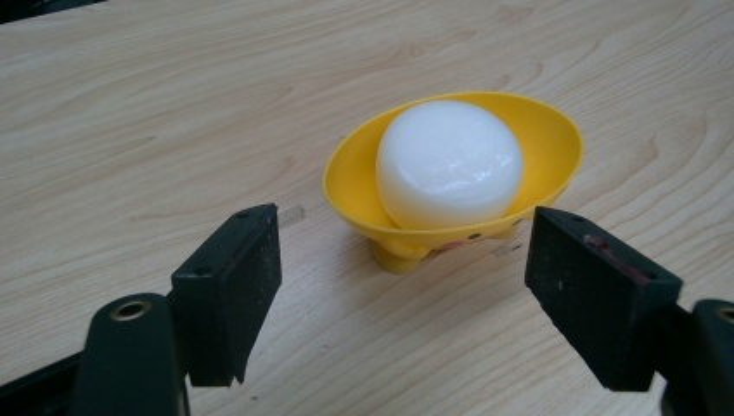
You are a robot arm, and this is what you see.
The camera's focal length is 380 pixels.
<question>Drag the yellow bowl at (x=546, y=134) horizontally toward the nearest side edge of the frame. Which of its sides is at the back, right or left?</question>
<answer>Left</answer>
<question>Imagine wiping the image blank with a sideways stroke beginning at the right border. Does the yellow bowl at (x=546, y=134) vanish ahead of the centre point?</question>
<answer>Yes</answer>
